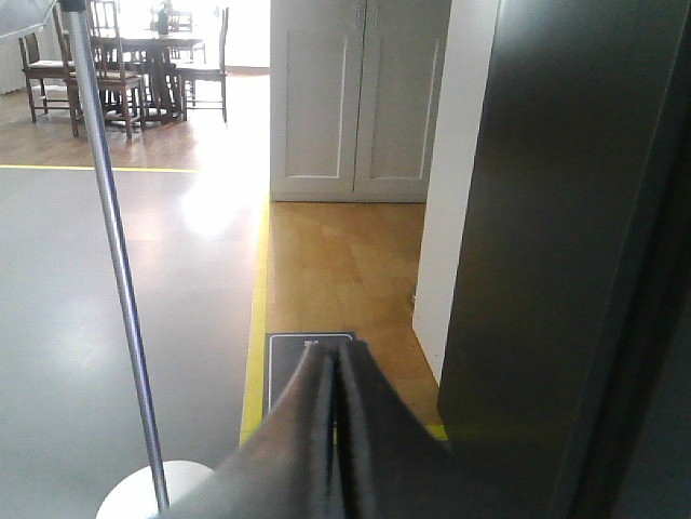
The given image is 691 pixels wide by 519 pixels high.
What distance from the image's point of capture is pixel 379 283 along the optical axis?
2.226 meters

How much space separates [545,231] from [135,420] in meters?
1.165

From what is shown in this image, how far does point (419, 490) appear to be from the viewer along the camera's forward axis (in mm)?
63

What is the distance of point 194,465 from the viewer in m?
1.261

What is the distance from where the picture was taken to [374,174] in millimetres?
3153

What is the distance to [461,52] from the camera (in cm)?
142.7

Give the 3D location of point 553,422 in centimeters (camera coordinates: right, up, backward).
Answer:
(35.1, -29.5, -86.0)

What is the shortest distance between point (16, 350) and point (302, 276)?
106.0cm

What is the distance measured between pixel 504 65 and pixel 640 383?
855 millimetres

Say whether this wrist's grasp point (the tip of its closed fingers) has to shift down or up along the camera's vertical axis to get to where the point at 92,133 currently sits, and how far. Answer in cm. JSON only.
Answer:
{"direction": "up", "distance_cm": 17.9}

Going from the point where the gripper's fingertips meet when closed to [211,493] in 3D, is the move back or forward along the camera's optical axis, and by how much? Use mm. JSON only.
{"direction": "back", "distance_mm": 57}

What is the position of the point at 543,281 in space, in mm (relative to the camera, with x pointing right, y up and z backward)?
(347, -73, -888)

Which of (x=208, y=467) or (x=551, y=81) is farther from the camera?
(x=208, y=467)

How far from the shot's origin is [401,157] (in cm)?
312.3

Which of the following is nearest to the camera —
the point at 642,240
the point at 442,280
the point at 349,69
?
the point at 642,240

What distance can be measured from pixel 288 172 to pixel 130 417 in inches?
74.46

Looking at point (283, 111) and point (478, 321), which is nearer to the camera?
point (478, 321)

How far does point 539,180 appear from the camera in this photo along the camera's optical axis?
903 millimetres

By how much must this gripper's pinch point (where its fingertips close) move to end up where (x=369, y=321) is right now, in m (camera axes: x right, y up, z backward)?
(0.131, -0.278, -1.826)

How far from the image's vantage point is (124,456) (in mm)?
1334

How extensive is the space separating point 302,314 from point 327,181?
52.00 inches

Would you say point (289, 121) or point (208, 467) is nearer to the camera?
point (208, 467)

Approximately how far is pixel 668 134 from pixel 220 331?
1723 millimetres

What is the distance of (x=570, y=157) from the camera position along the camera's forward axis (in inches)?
31.88

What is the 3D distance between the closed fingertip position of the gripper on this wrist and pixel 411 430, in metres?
0.042

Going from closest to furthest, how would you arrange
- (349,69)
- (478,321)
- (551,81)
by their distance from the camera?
(551,81)
(478,321)
(349,69)

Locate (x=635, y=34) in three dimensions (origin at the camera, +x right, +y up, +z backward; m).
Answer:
(0.372, 0.251, -0.662)
